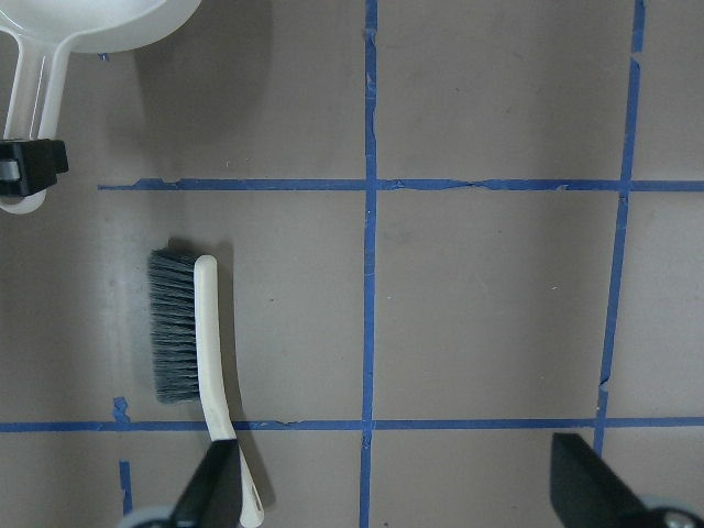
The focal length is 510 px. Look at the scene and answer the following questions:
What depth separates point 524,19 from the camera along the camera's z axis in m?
0.446

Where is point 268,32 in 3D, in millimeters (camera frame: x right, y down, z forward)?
(-74, -201, 444)

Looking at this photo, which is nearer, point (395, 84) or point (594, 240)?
point (395, 84)

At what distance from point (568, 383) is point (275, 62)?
1.356 ft

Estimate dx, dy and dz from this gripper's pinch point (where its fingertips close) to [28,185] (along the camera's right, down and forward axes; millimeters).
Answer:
(-183, -99, 107)

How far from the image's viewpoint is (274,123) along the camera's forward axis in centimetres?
45.8

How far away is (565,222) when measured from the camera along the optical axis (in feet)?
1.574

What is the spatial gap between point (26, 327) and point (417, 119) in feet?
1.370

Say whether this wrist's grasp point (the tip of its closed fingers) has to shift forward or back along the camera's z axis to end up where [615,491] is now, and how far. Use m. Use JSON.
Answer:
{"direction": "back", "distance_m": 0.047}

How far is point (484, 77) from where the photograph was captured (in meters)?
0.454

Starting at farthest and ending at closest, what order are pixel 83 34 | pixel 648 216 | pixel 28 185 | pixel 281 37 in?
1. pixel 648 216
2. pixel 281 37
3. pixel 83 34
4. pixel 28 185

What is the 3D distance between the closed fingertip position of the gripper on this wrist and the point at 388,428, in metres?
0.371

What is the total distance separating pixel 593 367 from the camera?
0.507 metres

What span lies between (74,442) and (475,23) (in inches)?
21.73

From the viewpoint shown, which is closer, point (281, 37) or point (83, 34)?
point (83, 34)

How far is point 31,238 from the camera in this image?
0.473 metres

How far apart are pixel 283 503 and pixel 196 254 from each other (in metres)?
0.271

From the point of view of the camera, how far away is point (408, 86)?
1.491 feet

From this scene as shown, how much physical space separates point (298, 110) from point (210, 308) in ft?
0.653

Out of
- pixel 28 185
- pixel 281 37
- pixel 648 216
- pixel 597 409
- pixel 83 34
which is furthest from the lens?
pixel 597 409

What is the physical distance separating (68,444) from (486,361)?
0.425 metres

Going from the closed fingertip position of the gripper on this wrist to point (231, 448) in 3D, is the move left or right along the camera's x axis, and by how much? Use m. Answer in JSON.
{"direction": "left", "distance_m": 0.045}

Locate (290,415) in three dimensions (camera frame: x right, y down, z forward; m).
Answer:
(-0.063, 0.151, 0.510)

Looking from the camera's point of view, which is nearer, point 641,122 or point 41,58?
point 41,58

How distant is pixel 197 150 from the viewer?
1.514 ft

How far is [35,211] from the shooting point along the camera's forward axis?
46.8 centimetres

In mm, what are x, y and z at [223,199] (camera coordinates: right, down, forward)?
(-120, -59, 470)
